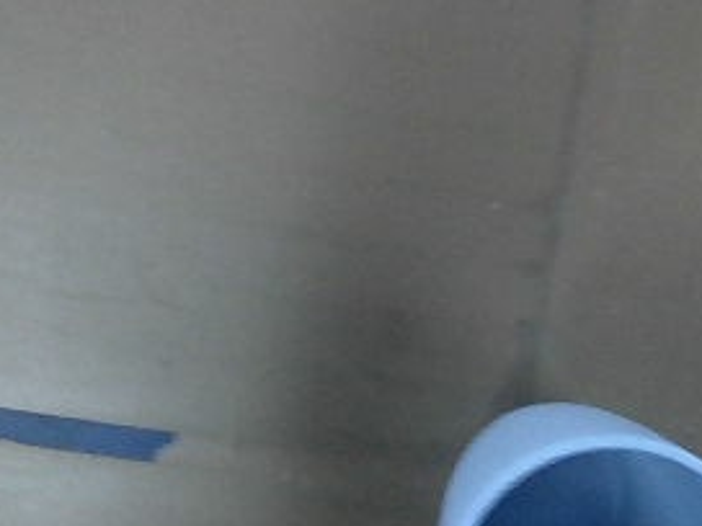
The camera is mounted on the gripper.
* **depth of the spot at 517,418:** 33.9 cm
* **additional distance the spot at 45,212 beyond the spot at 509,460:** 9.4 cm
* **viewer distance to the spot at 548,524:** 36.6 cm
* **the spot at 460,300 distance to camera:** 36.4 cm
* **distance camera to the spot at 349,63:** 36.0 cm
